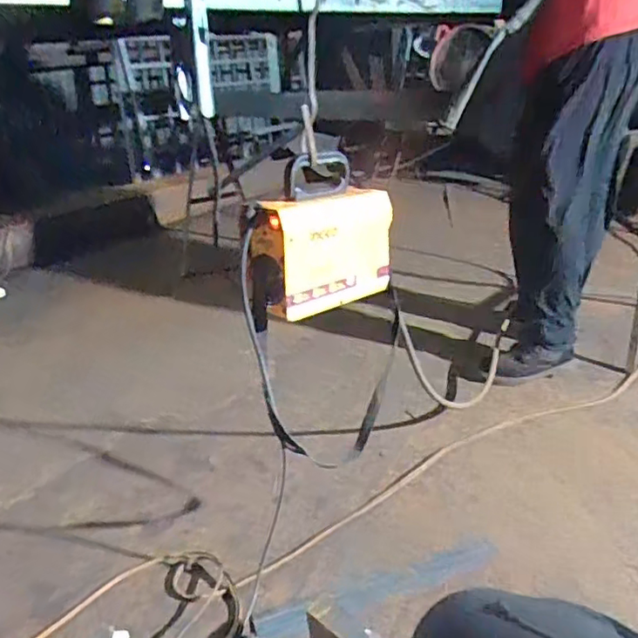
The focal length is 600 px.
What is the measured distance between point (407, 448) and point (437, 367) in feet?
1.446

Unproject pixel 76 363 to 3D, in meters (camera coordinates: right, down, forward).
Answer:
(-0.795, 0.147, 1.971)

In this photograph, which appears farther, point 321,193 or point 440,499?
point 440,499

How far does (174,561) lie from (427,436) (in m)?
0.681

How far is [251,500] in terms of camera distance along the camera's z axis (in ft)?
4.457

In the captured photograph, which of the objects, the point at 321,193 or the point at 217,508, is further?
the point at 217,508

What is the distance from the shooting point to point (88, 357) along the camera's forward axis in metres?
2.005

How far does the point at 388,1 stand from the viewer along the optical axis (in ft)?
3.281

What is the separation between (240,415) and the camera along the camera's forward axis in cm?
169.4

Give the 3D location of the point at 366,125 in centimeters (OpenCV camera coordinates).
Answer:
(20.2, -82.2, 256.1)

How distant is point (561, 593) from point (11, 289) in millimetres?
2328

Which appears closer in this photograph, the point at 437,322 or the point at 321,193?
the point at 321,193

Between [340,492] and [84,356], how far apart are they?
1090 millimetres

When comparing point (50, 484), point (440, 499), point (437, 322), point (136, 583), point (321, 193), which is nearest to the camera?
point (321, 193)

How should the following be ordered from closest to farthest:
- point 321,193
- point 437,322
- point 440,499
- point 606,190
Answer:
point 321,193
point 440,499
point 606,190
point 437,322

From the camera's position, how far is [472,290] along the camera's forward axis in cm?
250.5

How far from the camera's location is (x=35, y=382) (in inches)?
74.67

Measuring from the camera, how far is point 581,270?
206.6 cm

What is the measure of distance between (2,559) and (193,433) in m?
0.557

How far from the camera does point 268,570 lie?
116.1cm

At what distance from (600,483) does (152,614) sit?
98.0 cm

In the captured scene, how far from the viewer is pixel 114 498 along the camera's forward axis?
4.742ft

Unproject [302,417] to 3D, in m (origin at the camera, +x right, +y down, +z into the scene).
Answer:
(-0.044, 0.267, 1.624)
